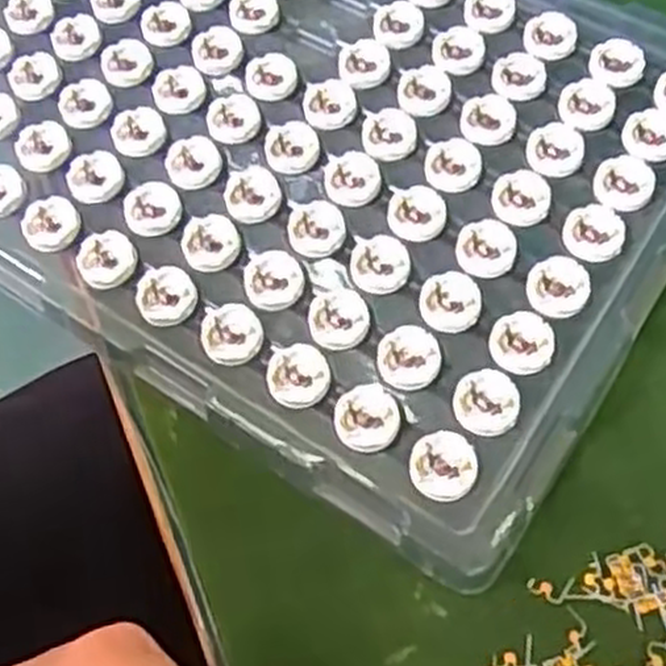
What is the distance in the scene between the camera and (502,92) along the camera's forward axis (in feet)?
1.31

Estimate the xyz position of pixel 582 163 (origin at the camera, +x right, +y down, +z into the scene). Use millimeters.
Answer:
(103, -70, 381)

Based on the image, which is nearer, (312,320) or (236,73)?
(312,320)

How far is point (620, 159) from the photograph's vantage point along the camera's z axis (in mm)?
379

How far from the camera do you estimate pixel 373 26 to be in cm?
42.1

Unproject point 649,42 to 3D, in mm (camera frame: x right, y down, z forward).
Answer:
(140, -129, 406)

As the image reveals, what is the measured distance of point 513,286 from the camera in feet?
1.18

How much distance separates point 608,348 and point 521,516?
0.229 feet

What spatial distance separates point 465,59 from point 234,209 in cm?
12.5

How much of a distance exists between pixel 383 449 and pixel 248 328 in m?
0.07

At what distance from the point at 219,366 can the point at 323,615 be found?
96 millimetres

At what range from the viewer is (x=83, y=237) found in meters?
0.38

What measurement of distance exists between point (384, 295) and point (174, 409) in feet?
0.30

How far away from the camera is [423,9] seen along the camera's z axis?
0.43m

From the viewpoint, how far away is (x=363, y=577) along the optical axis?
12.77 inches

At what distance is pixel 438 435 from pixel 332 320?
0.199 ft

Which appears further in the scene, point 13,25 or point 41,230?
point 13,25

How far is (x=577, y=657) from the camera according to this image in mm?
308

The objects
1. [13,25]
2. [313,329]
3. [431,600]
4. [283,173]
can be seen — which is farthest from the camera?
[13,25]

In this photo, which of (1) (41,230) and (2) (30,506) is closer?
(1) (41,230)

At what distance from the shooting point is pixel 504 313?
0.35 meters

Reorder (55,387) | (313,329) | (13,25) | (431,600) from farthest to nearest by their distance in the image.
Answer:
(55,387) → (13,25) → (313,329) → (431,600)

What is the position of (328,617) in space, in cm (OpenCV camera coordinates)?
(-0.1, 9.4, 32.2)
